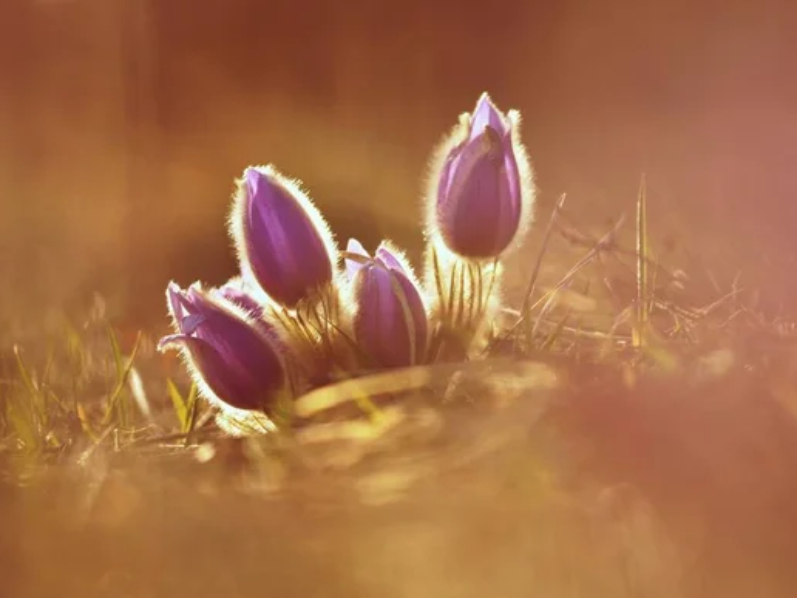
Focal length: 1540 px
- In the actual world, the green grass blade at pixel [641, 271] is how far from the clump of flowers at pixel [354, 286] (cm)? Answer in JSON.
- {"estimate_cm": 6.8}
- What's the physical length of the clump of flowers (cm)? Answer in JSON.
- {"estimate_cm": 8.9}
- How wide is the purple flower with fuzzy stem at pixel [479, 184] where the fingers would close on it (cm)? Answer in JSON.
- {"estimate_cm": 2.0}
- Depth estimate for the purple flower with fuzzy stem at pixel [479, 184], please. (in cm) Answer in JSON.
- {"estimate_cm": 35.3}
